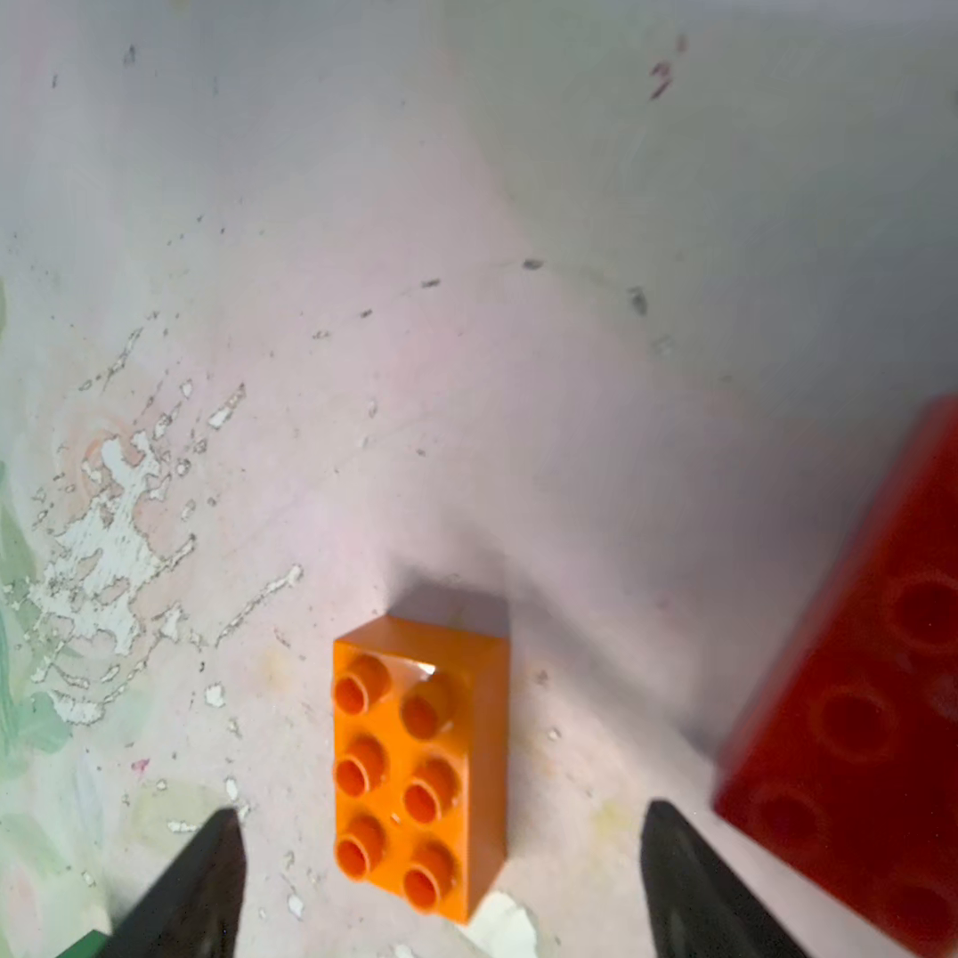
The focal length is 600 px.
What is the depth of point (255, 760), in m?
0.17
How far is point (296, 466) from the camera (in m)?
0.15
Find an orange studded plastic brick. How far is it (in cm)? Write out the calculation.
Location: (421, 677)
Edge pixels: (335, 768), (506, 771)
Size in the image = √((506 − 335)² + (771 − 768)²) = 171 px
Physical size ≈ 3.5 cm
Distance from the camera = focal length × physical size ÷ size in the image = 600 × 3.5 ÷ 171 = 12.3 cm
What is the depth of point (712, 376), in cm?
10.2
